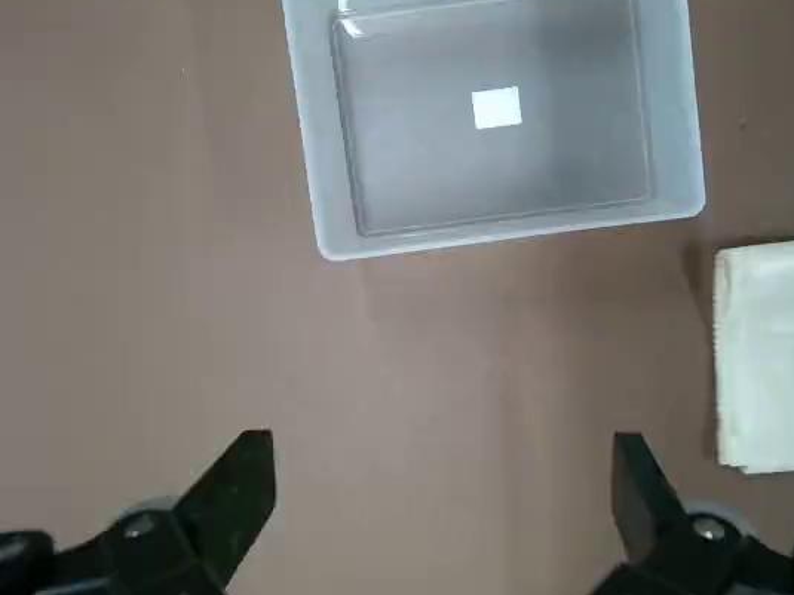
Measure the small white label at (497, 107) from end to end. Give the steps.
Actual size ≈ 4.5 cm
Edges: (474, 111), (519, 105)
Size in the image = sqrt((519 - 474)^2 + (111 - 105)^2) = 45 px
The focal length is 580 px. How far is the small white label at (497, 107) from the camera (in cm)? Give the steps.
Distance from the camera = focal length * actual size / size in the image = 580 * 4.5 / 45 = 58.0 cm
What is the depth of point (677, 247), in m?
0.576
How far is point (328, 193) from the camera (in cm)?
50.5
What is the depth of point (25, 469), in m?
0.600
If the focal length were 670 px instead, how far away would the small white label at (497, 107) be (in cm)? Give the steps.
Distance from the camera = focal length * actual size / size in the image = 670 * 4.5 / 45 = 67.0 cm
